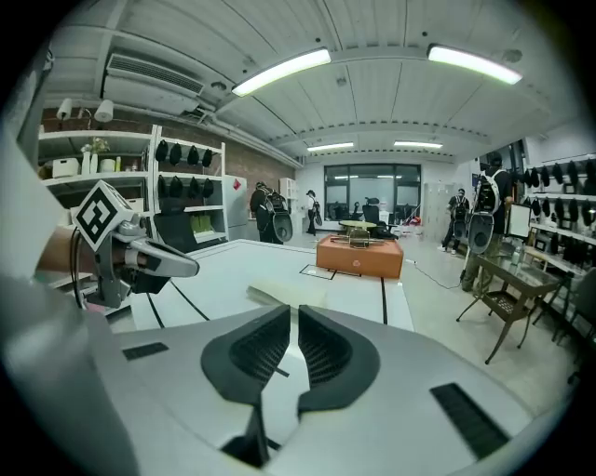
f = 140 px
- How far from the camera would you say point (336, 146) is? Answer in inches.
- I'd say 127.6 inches.
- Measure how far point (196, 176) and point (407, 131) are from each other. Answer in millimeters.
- It comes to 4151 millimeters.
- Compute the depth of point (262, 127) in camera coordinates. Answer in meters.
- About 2.870 meters.
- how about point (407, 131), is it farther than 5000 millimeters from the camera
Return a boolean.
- False
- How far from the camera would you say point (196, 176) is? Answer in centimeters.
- Maybe 150.4 centimeters.
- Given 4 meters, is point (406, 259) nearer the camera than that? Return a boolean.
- True
